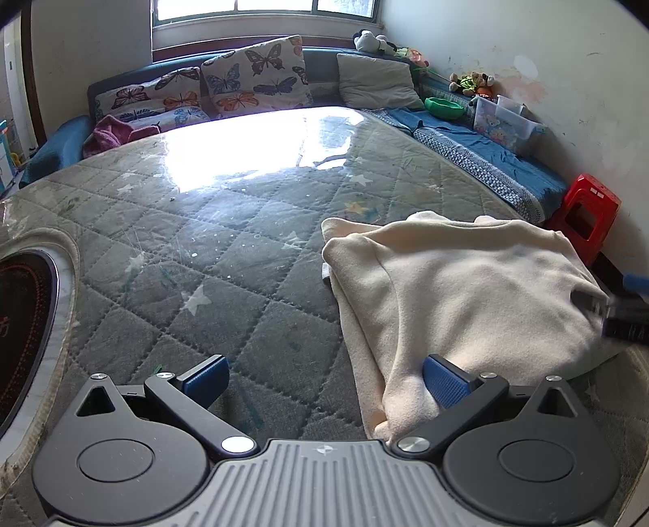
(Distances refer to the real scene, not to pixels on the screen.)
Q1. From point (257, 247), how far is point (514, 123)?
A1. About 72.5 in.

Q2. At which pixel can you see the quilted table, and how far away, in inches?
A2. (211, 251), 8.5 in

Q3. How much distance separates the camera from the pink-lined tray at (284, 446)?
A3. Not visible.

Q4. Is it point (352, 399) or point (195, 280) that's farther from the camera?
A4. Point (195, 280).

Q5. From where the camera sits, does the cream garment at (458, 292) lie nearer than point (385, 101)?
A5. Yes.

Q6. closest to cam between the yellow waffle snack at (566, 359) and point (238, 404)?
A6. No yellow waffle snack visible.

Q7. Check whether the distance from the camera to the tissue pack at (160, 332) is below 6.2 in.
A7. Can't see any tissue pack.

